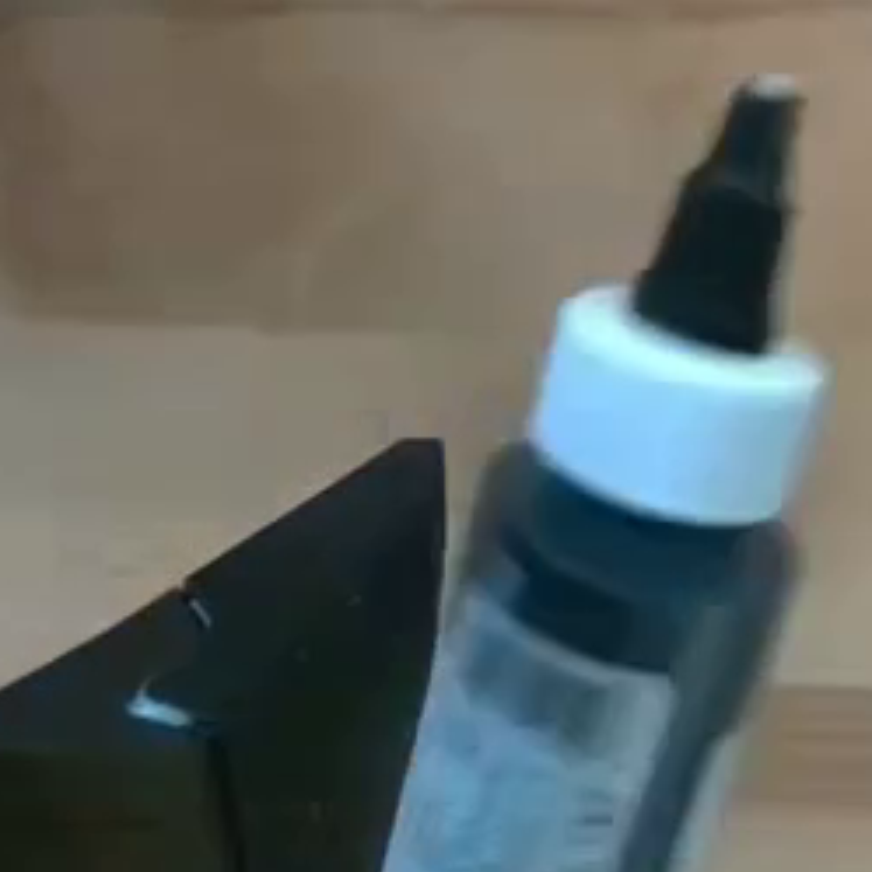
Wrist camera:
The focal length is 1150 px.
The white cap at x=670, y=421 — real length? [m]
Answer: 0.027m
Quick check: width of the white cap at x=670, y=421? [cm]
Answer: 1.6cm
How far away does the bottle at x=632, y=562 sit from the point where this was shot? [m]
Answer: 0.107m
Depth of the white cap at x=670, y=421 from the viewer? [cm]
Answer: 10.6cm
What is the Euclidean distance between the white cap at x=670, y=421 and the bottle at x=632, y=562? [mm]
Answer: 14mm
